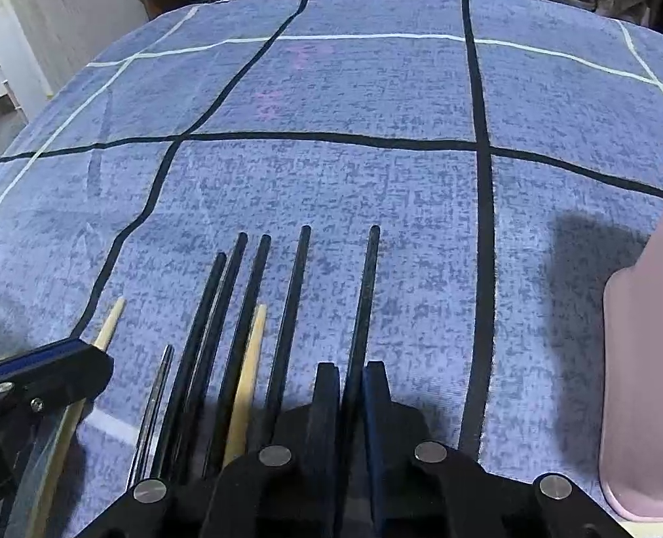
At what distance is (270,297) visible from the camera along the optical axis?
5.84 inches

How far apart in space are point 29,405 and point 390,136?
7.53 inches

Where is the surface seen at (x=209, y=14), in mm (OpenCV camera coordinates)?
(-142, -292, 382)

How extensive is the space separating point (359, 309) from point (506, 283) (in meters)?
0.054

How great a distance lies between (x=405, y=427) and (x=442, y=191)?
11.0 centimetres

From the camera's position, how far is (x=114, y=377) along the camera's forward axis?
138 mm

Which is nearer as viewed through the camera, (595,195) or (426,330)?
(426,330)

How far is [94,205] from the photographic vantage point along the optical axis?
199mm

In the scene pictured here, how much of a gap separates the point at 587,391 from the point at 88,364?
0.576 ft

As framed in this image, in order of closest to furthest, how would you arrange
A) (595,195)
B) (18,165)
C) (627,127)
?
1. (595,195)
2. (627,127)
3. (18,165)

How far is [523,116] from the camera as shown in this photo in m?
0.192

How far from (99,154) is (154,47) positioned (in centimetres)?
19.8

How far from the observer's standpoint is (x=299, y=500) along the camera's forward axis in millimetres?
68

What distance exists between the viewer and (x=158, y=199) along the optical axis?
192 mm

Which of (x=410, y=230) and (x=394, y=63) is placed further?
(x=394, y=63)

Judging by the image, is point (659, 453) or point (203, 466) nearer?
point (659, 453)

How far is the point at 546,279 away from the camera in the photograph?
13.5 cm

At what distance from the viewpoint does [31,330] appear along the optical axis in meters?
0.156

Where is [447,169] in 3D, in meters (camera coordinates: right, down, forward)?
(0.052, -0.045, 0.173)

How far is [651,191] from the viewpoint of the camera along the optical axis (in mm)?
154

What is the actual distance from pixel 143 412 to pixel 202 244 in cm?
7.6

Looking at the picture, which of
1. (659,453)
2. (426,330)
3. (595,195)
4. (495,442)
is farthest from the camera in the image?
(595,195)

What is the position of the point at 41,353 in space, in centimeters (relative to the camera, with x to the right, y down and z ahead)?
(-11.1, 3.1, 12.3)
